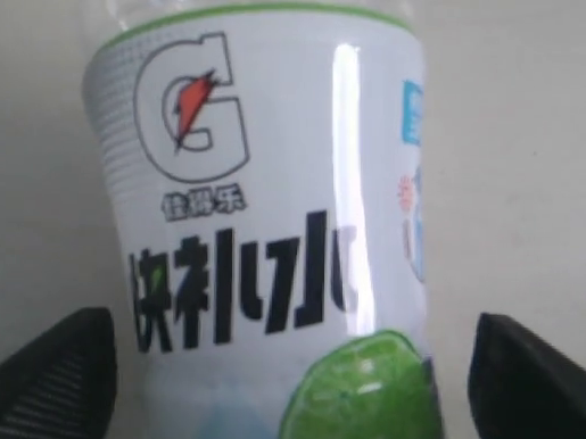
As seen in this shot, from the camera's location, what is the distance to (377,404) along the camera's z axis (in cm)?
9.1

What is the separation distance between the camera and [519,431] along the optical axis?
10.0 cm

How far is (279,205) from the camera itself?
89 millimetres

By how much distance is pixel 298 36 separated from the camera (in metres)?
0.088

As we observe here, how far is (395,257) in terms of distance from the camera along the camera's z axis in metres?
0.097

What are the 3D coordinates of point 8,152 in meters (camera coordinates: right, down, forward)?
(-0.076, -0.018, 0.151)

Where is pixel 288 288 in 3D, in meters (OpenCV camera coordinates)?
(-0.001, 0.011, 0.089)

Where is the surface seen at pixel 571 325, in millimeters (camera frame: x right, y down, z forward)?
(80, 30, 163)

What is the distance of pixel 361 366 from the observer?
0.300 ft

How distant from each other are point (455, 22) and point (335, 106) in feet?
0.300

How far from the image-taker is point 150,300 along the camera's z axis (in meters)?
0.097

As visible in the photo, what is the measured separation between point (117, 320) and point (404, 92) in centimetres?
9.9

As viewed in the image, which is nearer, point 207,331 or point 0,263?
point 207,331

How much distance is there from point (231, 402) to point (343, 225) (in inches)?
1.31

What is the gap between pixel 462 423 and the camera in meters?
0.159

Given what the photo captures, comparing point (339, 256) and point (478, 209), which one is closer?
point (339, 256)

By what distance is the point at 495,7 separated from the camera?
163mm

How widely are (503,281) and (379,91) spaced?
0.090 m

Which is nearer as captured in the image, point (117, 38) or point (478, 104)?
point (117, 38)
